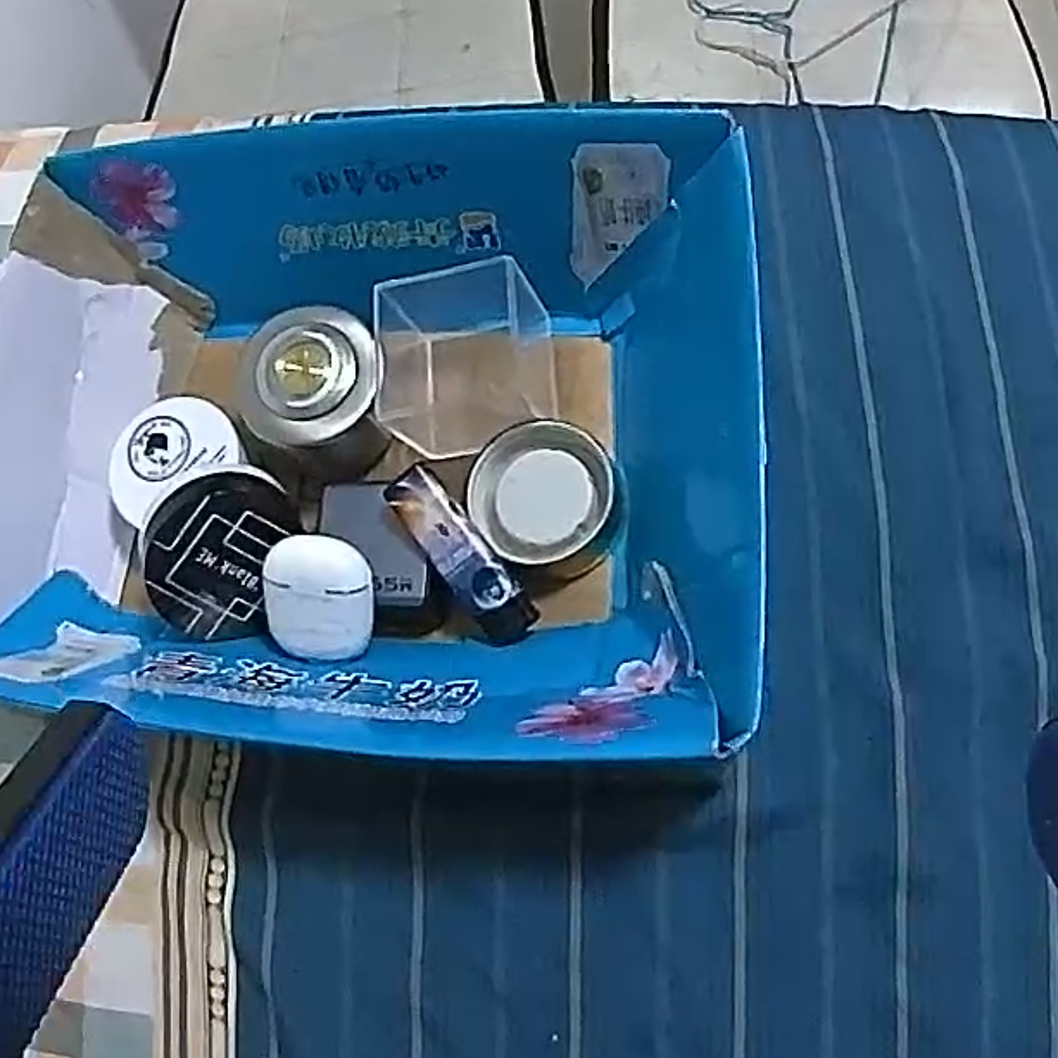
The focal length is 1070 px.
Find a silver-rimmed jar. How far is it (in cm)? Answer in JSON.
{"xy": [542, 492], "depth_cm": 44.4}
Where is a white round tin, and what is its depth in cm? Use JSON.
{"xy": [175, 449], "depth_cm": 46.0}
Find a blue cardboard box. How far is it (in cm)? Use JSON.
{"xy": [698, 359], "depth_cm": 41.2}
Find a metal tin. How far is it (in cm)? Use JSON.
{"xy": [313, 377], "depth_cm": 45.6}
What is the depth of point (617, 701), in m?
0.373
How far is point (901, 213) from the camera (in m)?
0.527
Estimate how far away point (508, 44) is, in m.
1.012
